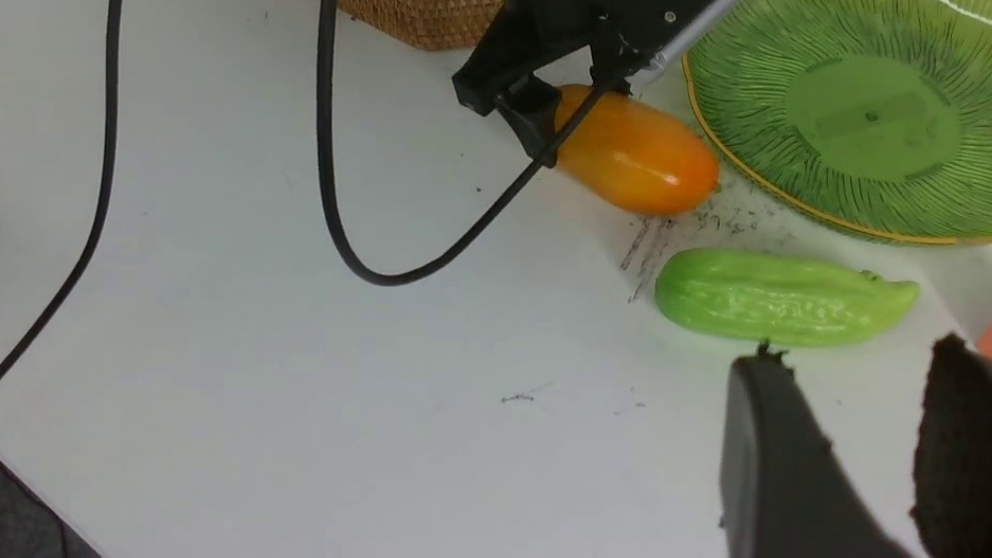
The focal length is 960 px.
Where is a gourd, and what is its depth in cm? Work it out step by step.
Pixel: (778, 295)
Endpoints: (655, 282), (902, 317)
Apparent span = sqrt((902 - 655)**2 + (317 - 282)**2) = 249 px
Real span ~ 12.4 cm
Depth = focal length * real span / apparent span = 960 * 12.4 / 249 = 47.8 cm
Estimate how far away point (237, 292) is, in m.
0.546
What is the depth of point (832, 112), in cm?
61.6
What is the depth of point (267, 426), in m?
0.495
